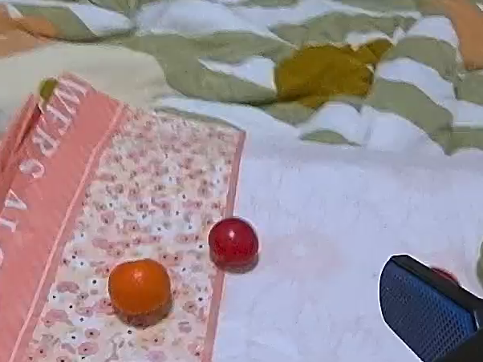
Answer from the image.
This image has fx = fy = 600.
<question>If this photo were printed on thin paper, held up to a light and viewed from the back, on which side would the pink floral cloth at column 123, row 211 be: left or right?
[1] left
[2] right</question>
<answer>2</answer>
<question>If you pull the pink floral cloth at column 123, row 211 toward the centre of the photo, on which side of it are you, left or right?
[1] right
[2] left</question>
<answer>1</answer>
